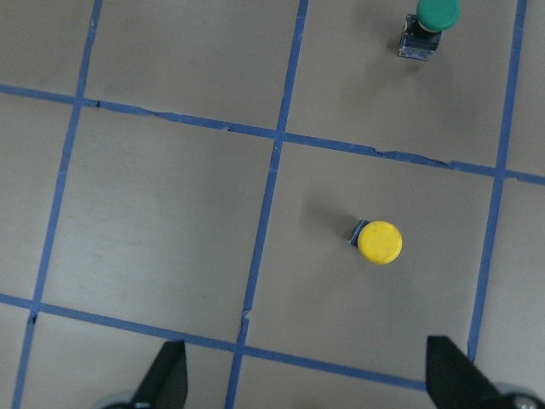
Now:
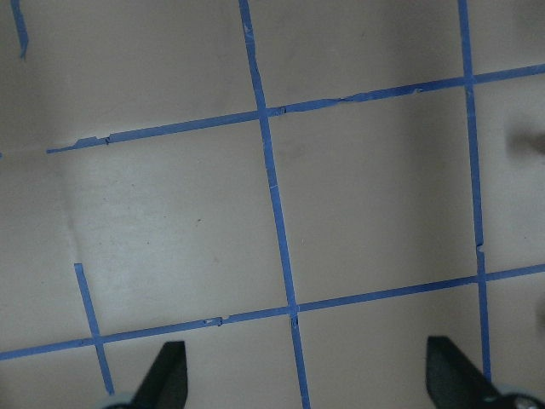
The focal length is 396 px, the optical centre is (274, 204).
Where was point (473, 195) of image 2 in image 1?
[254, 253]
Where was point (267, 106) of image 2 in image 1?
[84, 96]
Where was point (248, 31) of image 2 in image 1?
[92, 26]
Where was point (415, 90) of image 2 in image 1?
[225, 128]
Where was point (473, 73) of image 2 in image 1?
[286, 131]
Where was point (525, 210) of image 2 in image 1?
[305, 290]
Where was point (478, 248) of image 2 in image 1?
[244, 313]
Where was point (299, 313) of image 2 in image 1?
[40, 313]
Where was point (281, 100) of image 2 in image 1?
[99, 94]
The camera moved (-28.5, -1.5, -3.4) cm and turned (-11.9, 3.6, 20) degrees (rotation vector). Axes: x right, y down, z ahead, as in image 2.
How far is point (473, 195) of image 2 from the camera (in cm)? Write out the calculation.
Same point in image 1: (254, 253)
Lens distortion: small
Without the rotation = (254, 253) rotated by (11.9, -3.6, -20) degrees = (233, 180)
Shift in x = 233 - 473 = -240 px
Pixels from centre = 233 - 274 = -41 px
Depth = (focal length * move right - pixels from centre * move ahead) / shift = (396 * (-28.5) - (-41) * (-3.4)) / (-240) = (-11286 - 139.4) / (-240) = -11425.4 / (-240) = 47.6 cm
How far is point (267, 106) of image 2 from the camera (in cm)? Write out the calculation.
Same point in image 1: (84, 96)
Lens distortion: small
Without the rotation = (84, 96) rotated by (11.9, -3.6, -20) degrees = (-5, 84)
Shift in x = -5 - 267 = -272 px
Pixels from centre = -5 - 274 = -279 px
Depth = (focal length * move right - pixels from centre * move ahead) / shift = (396 * (-28.5) - (-279) * (-3.4)) / (-272) = (-11286 - 948.6) / (-272) = -12234.6 / (-272) = 45.0 cm
